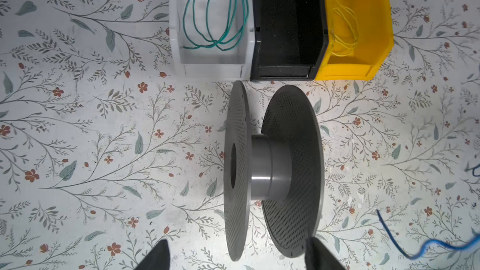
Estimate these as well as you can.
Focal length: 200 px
(1) Thinking about the grey spool, would the yellow bin at x=379, y=5 need to go farther away from the camera or closer to the camera to end up in the same spot?
[A] closer
[B] farther
Solution: A
(2) Consider the yellow bin at x=379, y=5. Is the white bin at x=175, y=36 to its right or its left in the image?
[A] left
[B] right
Solution: A
(3) In the photo, does the black bin at x=282, y=72 need to be moved right or left to come in line with the stationary gripper?
[A] right
[B] left
Solution: B
(4) If the gripper stays perfectly still, does the grey spool have to move to the right to line up with it?
[A] No
[B] Yes
Solution: A
